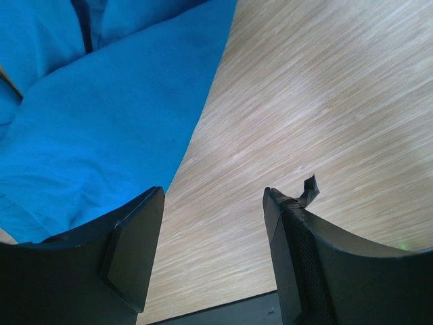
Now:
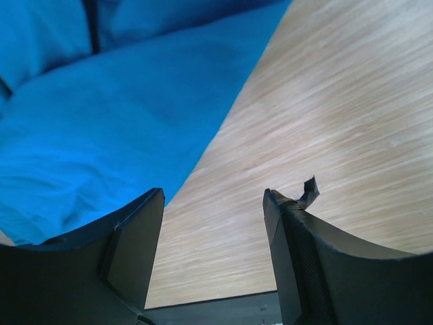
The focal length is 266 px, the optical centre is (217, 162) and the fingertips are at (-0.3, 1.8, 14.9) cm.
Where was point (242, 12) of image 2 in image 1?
[202, 6]
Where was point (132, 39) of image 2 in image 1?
[117, 37]
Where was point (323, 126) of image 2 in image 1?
[293, 105]
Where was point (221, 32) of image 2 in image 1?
[187, 24]
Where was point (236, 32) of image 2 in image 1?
[199, 23]
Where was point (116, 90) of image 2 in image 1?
[108, 84]
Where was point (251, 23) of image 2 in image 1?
[210, 14]
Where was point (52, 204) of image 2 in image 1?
[58, 203]
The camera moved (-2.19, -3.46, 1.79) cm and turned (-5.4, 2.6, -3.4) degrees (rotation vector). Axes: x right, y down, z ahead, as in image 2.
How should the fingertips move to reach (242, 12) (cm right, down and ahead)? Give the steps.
Match in image 1: (202, 6)
Lens distortion: small
With the camera's turn undone = (202, 6) rotated by (5.4, -2.6, 3.4) degrees = (199, -31)
Disparity in x = 199 - 242 = -43 px
Pixels from centre = 199 - 217 = -18 px
Depth = (focal length × move right - pixels from centre × move ahead) / disparity = (266 × (-2.19) - (-18) × 1.79) / (-43) = (-582.54 - (-32.22)) / (-43) = -550.32 / (-43) = 12.8 cm
Right of the camera = (x - centre x) × depth / focal length = (242 - 217) × 12.8 / 266 = 1.2 cm
Down from the camera = (y - centre y) × depth / focal length = (12 - 162) × 12.8 / 266 = -7.2 cm
Offset = (right, down, depth) - fingertips = (1.2, -7.2, 12.8) - (-0.3, 1.8, 14.9) = (1.5, -9.0, -2.1) cm
Between the fingers? no
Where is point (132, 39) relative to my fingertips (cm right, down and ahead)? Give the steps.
Match in image 1: (117, 37)
Lens distortion: small
With the camera's turn undone = (117, 37) rotated by (5.4, -2.6, 3.4) degrees = (106, -4)
Disparity in y = -4 - 39 = -43 px
Pixels from centre = -4 - 162 = -166 px
Depth = (focal length × move down - pixels from centre × move ahead) / disparity = (266 × (-3.46) - (-166) × 1.79) / (-43) = (-920.36 - (-297.14)) / (-43) = -623.22 / (-43) = 14.5 cm
Right of the camera = (x - centre x) × depth / focal length = (132 - 217) × 14.5 / 266 = -4.6 cm
Down from the camera = (y - centre y) × depth / focal length = (39 - 162) × 14.5 / 266 = -6.7 cm
Offset = (right, down, depth) - fingertips = (-4.6, -6.7, 14.5) - (-0.3, 1.8, 14.9) = (-4.3, -8.5, -0.4) cm
Between the fingers? no
